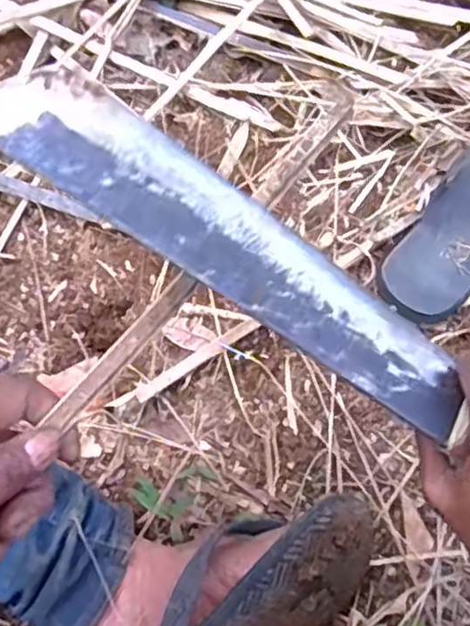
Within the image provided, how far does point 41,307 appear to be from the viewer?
2.062 ft

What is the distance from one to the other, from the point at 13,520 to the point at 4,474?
0.082 ft

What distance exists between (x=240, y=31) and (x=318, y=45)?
0.269 feet

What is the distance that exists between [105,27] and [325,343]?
21.24 inches

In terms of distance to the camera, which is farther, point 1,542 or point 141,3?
point 141,3

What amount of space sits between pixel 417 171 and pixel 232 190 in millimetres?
403

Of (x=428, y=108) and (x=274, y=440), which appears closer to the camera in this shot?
(x=274, y=440)

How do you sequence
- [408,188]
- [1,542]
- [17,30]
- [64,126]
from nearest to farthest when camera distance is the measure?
[64,126], [1,542], [408,188], [17,30]

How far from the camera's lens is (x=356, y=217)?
635 millimetres

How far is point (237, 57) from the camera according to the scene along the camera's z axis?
2.266 ft

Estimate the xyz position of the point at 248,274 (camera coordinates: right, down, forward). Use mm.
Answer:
(6, -16, 282)

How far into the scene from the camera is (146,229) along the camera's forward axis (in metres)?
0.270

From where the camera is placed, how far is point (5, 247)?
651 mm

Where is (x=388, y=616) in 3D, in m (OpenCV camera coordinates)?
(0.120, 0.235, 0.536)

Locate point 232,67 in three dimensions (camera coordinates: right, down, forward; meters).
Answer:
(-0.002, -0.257, 0.689)

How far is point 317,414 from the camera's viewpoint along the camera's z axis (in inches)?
22.75

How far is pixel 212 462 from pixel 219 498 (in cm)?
2.8

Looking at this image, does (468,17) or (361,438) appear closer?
(361,438)

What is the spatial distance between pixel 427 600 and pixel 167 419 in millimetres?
252

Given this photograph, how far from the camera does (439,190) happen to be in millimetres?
607

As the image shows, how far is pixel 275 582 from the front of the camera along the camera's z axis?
464 millimetres

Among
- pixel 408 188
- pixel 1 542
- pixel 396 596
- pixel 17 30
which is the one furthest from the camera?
pixel 17 30

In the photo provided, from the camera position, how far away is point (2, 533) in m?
0.297
